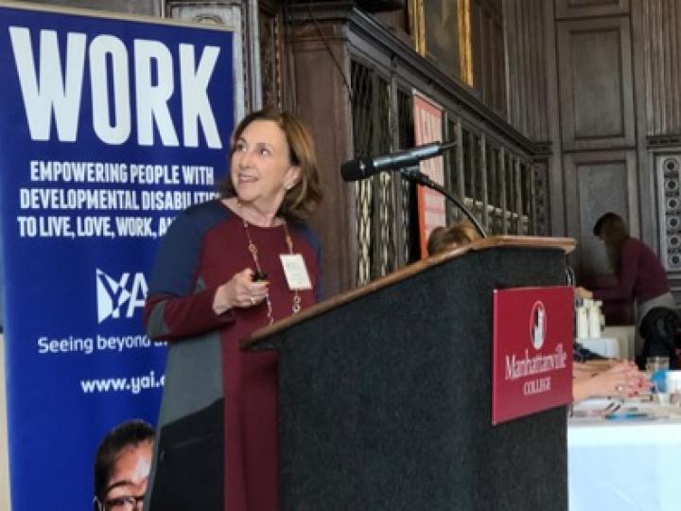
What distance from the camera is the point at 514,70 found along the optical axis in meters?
13.3

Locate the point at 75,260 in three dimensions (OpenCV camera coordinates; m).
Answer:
(-0.74, 0.01, 3.69)

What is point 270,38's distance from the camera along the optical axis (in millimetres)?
5148

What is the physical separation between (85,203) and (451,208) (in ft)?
14.2

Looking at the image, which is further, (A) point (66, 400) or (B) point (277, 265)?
(A) point (66, 400)

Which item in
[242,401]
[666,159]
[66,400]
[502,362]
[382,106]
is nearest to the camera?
[502,362]

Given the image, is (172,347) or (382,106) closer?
(172,347)

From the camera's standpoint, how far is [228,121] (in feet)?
13.3

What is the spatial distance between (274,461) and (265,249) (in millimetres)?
458

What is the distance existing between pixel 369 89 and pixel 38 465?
2.86 metres

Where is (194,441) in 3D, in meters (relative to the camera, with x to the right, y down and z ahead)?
(-0.28, 0.36, 2.55)

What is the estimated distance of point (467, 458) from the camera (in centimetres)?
182

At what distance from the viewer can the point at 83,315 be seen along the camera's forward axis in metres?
3.69

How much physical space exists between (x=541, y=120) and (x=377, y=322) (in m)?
11.6

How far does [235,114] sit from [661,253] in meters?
9.46

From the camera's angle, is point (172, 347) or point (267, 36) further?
point (267, 36)

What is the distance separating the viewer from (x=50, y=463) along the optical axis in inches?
143

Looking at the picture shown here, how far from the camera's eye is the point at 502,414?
1.90 m

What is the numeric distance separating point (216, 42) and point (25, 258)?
93cm

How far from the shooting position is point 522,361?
1976mm

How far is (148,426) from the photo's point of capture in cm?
382

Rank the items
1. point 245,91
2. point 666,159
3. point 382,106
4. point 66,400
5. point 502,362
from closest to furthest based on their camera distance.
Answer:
point 502,362
point 66,400
point 245,91
point 382,106
point 666,159

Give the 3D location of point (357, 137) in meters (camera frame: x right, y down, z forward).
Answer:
(0.08, -0.51, 5.67)
